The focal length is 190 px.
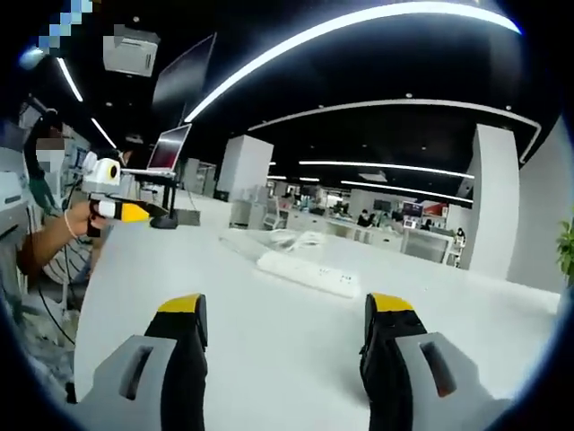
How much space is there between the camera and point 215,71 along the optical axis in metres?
2.26

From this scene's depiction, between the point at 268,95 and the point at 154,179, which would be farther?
the point at 268,95

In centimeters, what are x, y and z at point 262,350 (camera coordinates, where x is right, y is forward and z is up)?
(-2.4, 15.9, -14.0)

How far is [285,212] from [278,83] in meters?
2.33

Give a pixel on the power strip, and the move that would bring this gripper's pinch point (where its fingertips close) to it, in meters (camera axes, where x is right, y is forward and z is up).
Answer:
[308, 272], offset (0.033, 0.222, -0.054)

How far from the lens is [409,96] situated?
1838 mm

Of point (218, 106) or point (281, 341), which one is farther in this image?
point (218, 106)

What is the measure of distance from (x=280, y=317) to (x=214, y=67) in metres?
3.33

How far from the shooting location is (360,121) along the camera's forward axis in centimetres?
311.0

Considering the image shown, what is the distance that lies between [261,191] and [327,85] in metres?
2.64

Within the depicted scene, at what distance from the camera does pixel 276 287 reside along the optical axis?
0.34 meters

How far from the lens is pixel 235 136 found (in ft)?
17.00

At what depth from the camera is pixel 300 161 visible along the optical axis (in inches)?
212.04

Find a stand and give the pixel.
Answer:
(169,199)

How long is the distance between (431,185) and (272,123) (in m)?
4.67

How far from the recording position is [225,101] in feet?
11.05

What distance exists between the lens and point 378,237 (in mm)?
2239

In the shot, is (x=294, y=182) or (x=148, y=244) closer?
(x=148, y=244)

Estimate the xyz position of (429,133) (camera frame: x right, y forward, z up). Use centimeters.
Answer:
(260.8, 245.5, 148.3)
